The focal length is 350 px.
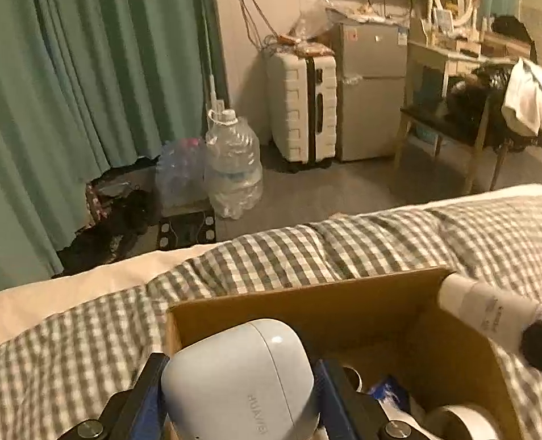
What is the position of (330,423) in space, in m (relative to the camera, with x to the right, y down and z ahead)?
(0.019, 0.059, 0.090)

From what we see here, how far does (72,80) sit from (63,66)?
11.2cm

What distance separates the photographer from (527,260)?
0.376m

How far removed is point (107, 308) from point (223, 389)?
1.140 ft

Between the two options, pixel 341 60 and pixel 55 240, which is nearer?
pixel 55 240

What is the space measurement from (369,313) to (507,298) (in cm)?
15.2

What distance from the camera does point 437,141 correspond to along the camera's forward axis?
189.4 centimetres

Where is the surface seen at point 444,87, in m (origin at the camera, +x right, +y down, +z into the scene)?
(0.987, -0.783, 1.722)

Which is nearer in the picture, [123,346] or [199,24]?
[123,346]

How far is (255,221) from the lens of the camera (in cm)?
159.2

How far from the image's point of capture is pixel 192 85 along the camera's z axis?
193.2 centimetres

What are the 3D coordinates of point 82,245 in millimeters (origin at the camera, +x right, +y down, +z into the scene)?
(-831, 92, 1390)

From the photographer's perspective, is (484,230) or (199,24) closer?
(484,230)

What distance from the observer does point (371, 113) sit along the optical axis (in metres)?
1.813

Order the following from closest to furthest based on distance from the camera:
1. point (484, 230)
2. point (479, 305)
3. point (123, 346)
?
point (479, 305), point (123, 346), point (484, 230)

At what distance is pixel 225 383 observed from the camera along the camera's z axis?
0.092 meters

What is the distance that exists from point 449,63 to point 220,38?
126.7cm

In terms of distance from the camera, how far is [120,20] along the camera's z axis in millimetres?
1555

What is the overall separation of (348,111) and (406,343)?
5.413 ft

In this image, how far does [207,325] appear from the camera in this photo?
0.226 m

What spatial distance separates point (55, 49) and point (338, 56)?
1466 millimetres

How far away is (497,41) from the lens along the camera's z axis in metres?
1.684

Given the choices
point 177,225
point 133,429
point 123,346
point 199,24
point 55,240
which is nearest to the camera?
point 133,429
